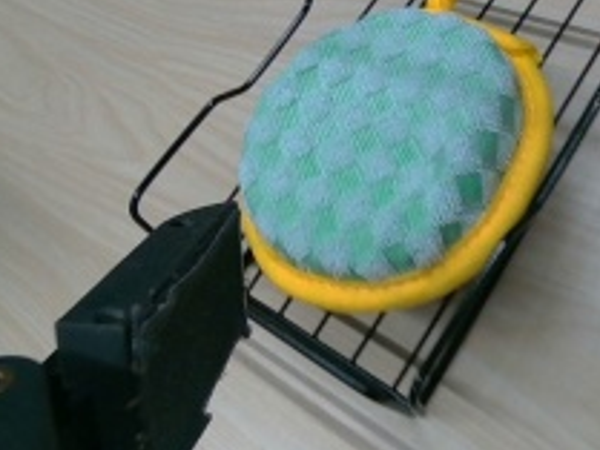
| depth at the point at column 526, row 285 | 23 centimeters |
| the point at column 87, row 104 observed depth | 40 centimeters |
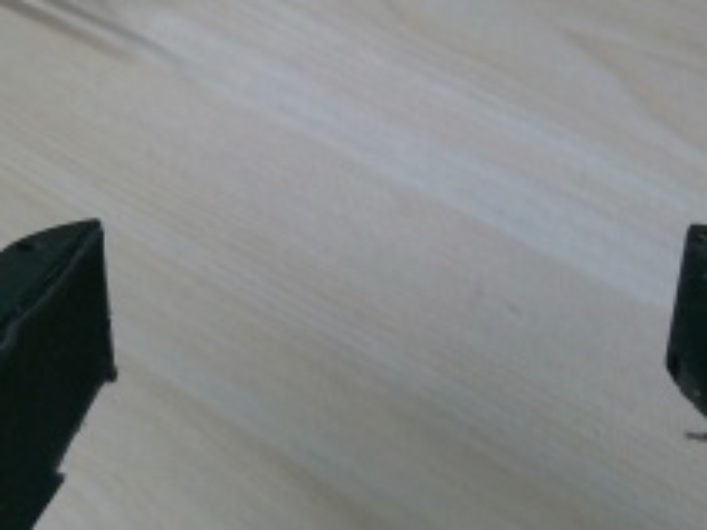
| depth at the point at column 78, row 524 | 19 centimeters |
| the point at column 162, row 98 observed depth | 23 centimeters |
